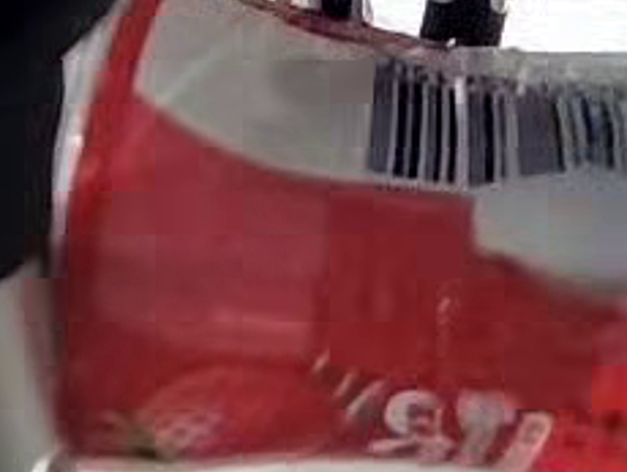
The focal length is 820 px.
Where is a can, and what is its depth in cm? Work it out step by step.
Location: (355, 241)
Edge pixels: (435, 465), (472, 49)
Size in the image = √((472 − 435)² + (465 − 49)²) = 418 px
Actual size ≈ 4.8 cm
Depth = focal length × actual size ÷ size in the image = 820 × 4.8 ÷ 418 = 9.4 cm
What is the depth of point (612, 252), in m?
0.09
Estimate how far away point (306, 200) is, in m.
0.09
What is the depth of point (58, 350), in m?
0.08
